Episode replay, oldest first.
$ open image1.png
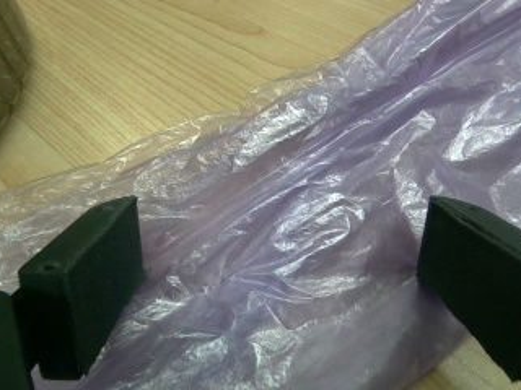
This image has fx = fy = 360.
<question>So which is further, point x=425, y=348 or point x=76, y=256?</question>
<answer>point x=425, y=348</answer>
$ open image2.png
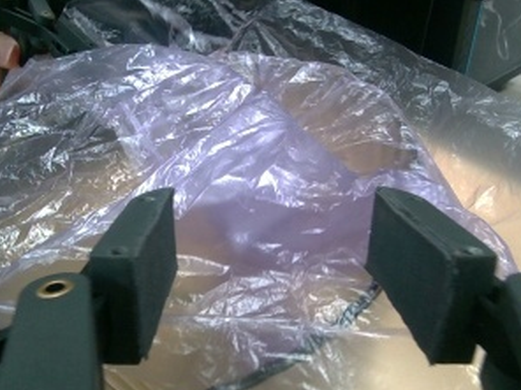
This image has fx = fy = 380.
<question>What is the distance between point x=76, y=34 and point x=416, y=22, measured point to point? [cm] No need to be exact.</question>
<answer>around 142 cm</answer>
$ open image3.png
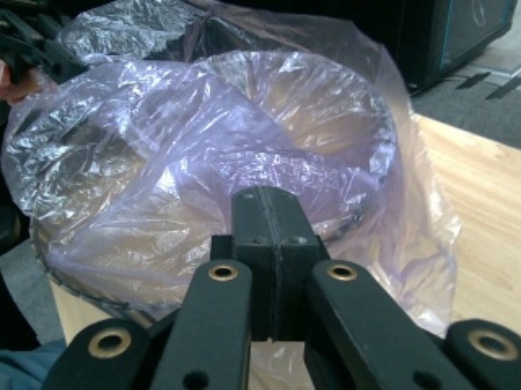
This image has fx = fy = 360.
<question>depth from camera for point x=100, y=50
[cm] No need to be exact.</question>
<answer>around 27 cm</answer>
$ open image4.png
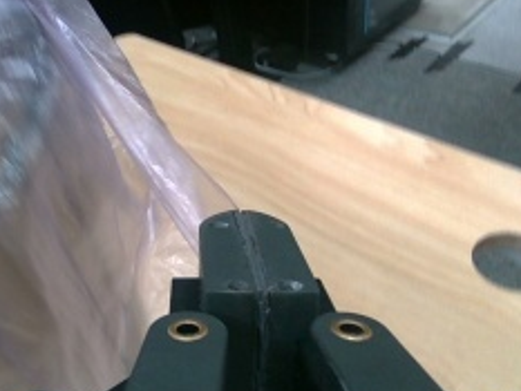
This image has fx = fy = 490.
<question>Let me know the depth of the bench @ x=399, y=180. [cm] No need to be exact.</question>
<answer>around 41 cm</answer>
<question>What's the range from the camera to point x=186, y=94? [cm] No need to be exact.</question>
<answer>around 54 cm</answer>
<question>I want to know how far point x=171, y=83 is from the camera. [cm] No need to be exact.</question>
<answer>around 56 cm</answer>
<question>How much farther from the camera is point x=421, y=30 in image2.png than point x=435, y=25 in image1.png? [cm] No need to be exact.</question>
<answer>122 cm</answer>
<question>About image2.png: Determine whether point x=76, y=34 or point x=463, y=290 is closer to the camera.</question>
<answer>point x=463, y=290</answer>
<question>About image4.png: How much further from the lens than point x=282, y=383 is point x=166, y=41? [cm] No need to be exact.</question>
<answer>around 151 cm</answer>
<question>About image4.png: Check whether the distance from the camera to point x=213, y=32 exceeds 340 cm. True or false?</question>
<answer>false</answer>
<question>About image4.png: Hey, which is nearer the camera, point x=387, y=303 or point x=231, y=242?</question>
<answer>point x=231, y=242</answer>
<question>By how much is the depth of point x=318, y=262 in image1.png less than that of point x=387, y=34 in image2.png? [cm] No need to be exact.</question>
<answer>137 cm</answer>
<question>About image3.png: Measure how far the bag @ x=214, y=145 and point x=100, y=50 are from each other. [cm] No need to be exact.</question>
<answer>around 16 cm</answer>
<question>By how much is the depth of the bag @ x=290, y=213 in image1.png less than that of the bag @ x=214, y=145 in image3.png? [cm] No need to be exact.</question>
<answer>7 cm</answer>
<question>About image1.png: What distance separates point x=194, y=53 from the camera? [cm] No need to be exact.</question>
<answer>around 15 cm</answer>
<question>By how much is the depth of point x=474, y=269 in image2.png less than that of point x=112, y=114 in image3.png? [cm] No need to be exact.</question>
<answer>13 cm</answer>
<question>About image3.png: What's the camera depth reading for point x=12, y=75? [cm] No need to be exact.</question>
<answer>around 28 cm</answer>
